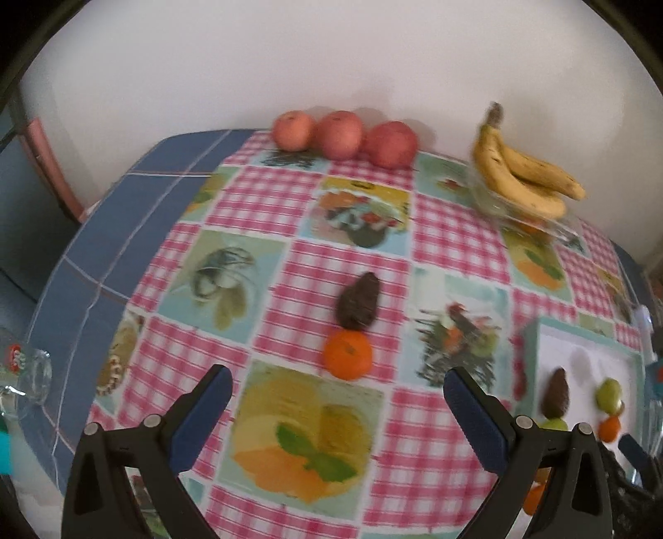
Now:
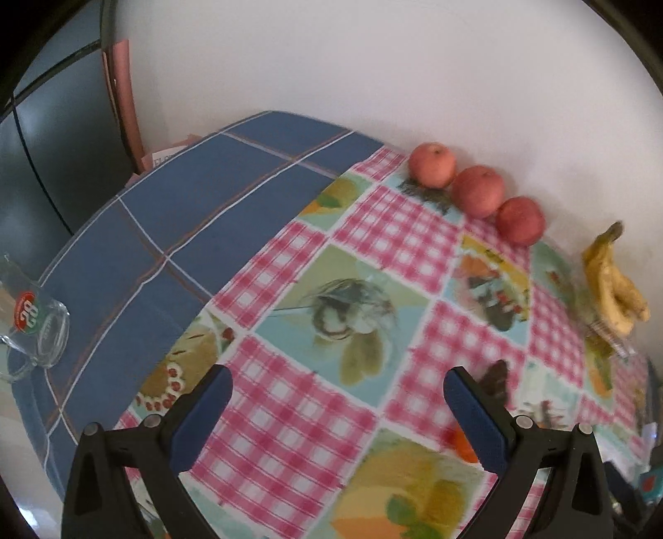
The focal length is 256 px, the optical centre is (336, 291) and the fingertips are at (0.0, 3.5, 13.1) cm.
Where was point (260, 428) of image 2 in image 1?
[167, 382]
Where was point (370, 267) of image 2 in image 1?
[233, 235]
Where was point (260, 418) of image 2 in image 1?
[166, 374]
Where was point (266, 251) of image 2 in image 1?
[159, 252]
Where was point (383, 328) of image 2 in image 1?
[245, 278]
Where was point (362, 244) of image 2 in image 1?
[227, 219]
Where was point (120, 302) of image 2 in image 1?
[77, 328]
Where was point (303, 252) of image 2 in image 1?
[185, 243]
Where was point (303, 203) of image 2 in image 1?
[184, 206]
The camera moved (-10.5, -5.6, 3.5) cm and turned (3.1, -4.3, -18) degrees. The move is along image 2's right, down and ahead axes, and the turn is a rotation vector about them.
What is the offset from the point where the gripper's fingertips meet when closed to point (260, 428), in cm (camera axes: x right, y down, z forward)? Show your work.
Match in image 1: (167, 382)
Lens distortion: too large to triangulate
Depth by eye ≈ 16.0 cm
Right of the camera ≈ -5.5 cm
Down from the camera ≈ 9.8 cm
Offset = (right, down, depth) − fingertips = (-5.5, 9.8, 16.0) − (0.0, 3.5, 13.1) = (-5.5, 6.3, 2.9) cm
If I closed now, would that point be between the fingertips? no
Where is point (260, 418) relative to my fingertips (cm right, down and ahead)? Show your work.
Match in image 1: (166, 374)
Lens distortion: too large to triangulate
Depth by eye ≈ 16.4 cm
Right of the camera ≈ -5.5 cm
Down from the camera ≈ 9.2 cm
Offset = (right, down, depth) − fingertips = (-5.5, 9.2, 16.4) − (0.0, 3.5, 13.1) = (-5.5, 5.7, 3.3) cm
If I closed now, would that point be between the fingertips? no
